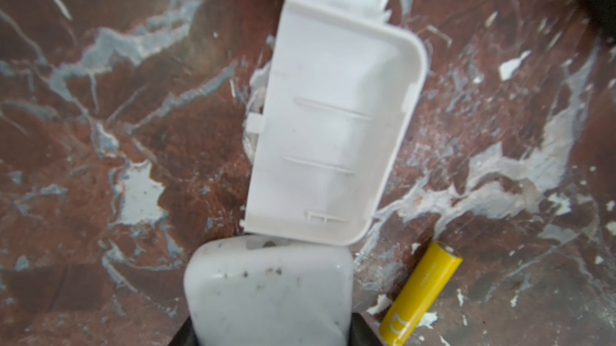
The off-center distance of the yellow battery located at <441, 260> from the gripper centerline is 5.8 cm to the right.
